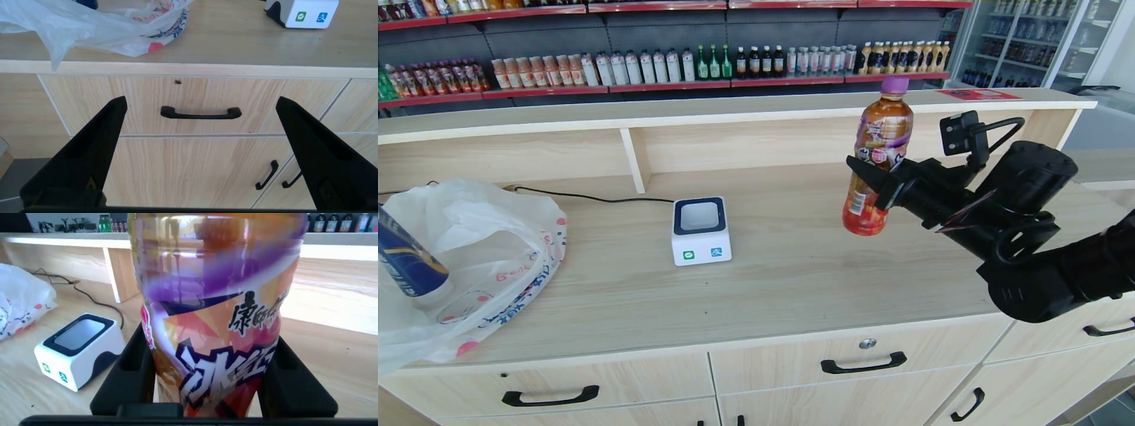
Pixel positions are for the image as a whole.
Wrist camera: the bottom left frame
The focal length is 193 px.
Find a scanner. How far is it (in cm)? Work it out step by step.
Pixel: (79, 351)
Edge pixels: (45, 375), (118, 327)
Size in pixels = sqrt((118 - 45)^2 + (375 - 327)^2) = 87 px
True size: about 14.2 cm
Distance = focal length * true size / size in pixels = 193 * 14.2 / 87 = 31.5 cm
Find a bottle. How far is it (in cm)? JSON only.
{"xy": [218, 314], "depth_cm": 6.4}
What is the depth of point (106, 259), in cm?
51.3
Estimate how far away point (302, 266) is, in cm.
37.6
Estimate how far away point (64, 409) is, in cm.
29.1
